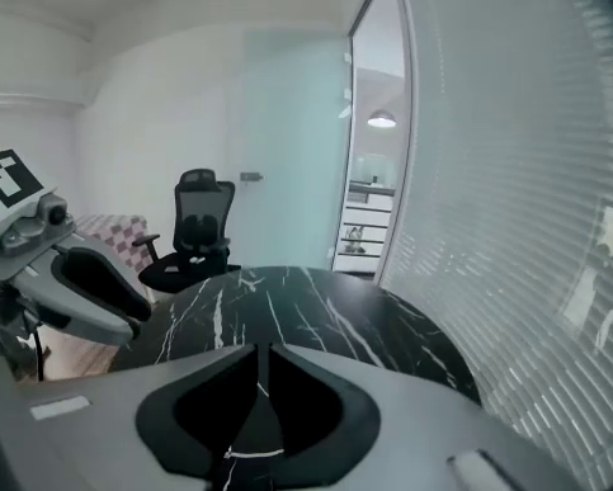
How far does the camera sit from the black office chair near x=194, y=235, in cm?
Its depth is about 134.3 centimetres.

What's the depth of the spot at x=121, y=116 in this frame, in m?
I'd estimate 1.155 metres.

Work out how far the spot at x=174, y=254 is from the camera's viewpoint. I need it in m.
Maybe 1.260 metres.

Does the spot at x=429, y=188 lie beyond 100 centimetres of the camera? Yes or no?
no

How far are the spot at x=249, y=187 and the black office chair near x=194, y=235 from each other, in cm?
Around 63.0 centimetres, point to point.

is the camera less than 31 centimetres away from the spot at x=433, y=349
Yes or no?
no

